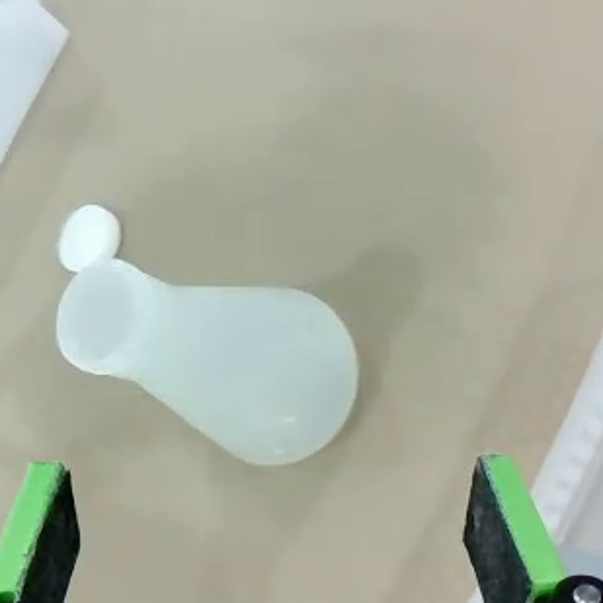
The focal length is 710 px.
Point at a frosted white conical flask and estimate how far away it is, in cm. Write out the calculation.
Pixel: (256, 365)
Opposite edges: (174, 410), (243, 288)
Size in the image = √((243 - 174)² + (410 - 288)²) = 140 px
Physical size ≈ 6.9 cm
Distance = focal length × physical size / size in the image = 710 × 6.9 / 140 = 35.0 cm
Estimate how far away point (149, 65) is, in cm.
56.2
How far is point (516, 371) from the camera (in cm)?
35.5
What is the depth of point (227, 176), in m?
0.488
